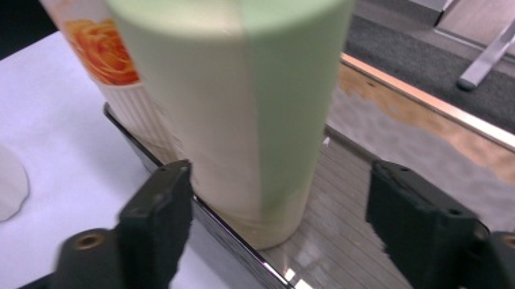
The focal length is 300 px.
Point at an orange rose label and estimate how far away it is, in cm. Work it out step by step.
Position in the image: (94, 37)
Endpoints: (86, 19), (116, 84)
Span in pixels = √((116 − 86)² + (84 − 19)²) = 72 px
Real span ≈ 3.4 cm
Depth = focal length × real span / span in pixels = 300 × 3.4 / 72 = 14.2 cm
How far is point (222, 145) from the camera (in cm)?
11.7
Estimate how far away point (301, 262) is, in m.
0.218
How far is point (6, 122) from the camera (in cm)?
30.9
